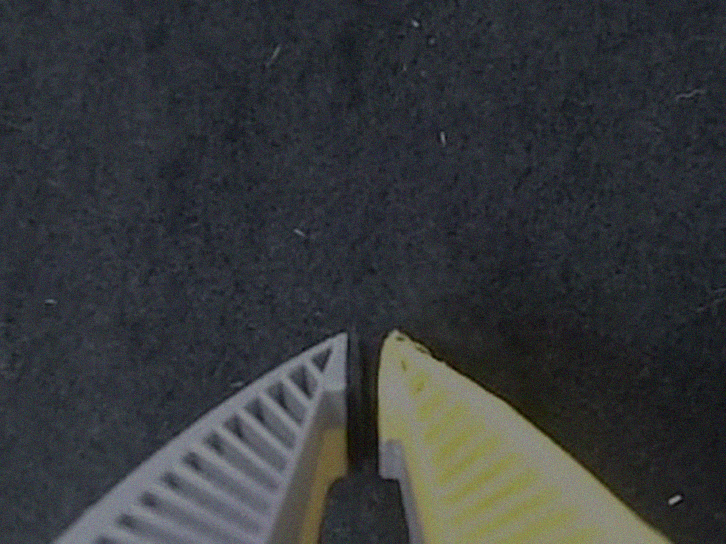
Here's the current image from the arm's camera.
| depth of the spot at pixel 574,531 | 3.5 inches |
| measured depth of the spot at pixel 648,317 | 5.1 inches |
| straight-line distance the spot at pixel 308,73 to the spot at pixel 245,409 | 2.4 inches |
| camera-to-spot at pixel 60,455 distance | 5.8 inches |
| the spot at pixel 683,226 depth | 5.1 inches |
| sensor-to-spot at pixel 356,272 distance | 5.5 inches |
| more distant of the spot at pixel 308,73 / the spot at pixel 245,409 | the spot at pixel 308,73 |
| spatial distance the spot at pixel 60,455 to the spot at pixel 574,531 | 3.6 inches |
